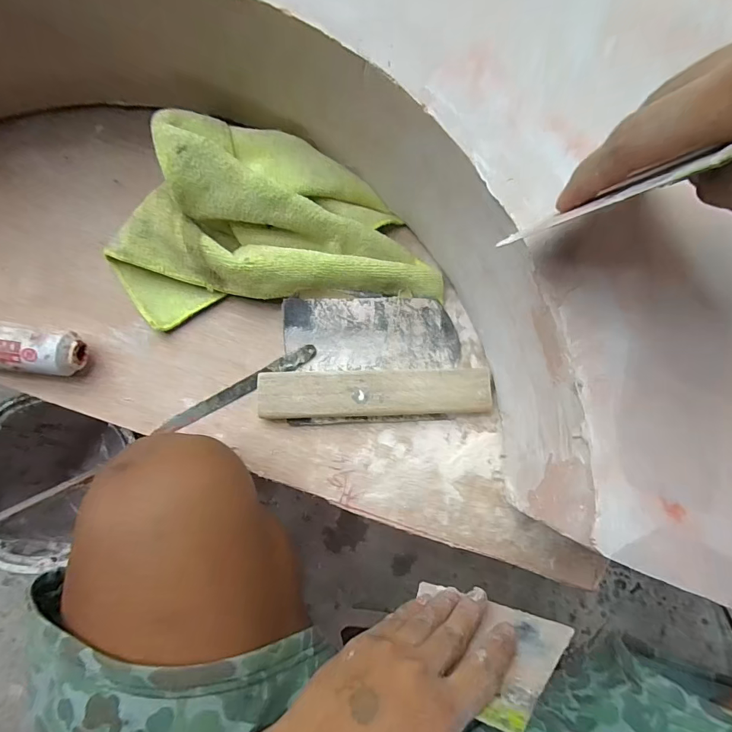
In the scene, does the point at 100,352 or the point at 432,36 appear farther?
the point at 100,352

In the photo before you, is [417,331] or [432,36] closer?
[432,36]

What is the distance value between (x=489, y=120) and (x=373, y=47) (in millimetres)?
84

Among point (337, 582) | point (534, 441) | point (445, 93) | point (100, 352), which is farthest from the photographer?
point (337, 582)

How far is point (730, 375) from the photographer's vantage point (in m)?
0.250

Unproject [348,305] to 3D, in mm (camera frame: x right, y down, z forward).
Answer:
(-15, -53, 359)

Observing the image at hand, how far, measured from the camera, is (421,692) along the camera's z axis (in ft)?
0.757

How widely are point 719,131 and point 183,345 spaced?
14.10 inches

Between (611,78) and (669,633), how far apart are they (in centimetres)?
74.2

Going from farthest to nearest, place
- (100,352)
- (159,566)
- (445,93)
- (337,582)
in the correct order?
(337,582) → (100,352) → (445,93) → (159,566)

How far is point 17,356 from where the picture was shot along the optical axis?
0.312 meters

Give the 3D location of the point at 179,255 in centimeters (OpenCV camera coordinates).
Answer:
(-15.3, -9.1, 34.0)

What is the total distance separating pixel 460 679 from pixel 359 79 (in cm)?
37.3

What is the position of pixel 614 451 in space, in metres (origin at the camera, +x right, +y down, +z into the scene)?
(0.142, 0.049, 0.237)

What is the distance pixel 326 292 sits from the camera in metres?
0.360

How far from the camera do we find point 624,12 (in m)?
0.276

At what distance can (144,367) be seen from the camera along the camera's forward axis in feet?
1.158

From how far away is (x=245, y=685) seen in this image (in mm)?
251

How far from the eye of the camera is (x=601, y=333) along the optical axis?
0.245m

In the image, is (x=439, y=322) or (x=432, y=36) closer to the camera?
(x=432, y=36)

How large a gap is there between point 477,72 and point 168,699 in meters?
0.410

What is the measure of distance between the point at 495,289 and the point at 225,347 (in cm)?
23.0

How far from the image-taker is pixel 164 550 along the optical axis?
0.764 ft
